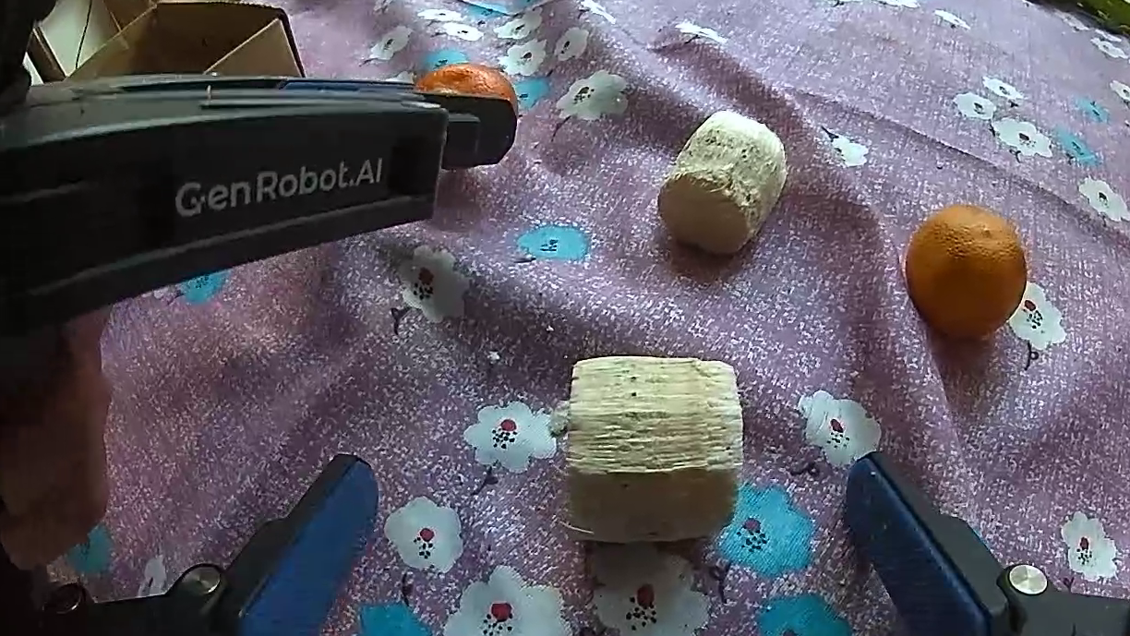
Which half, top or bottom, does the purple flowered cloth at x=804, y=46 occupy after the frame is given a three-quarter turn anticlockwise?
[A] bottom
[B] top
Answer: A
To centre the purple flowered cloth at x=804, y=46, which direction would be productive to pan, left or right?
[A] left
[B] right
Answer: B
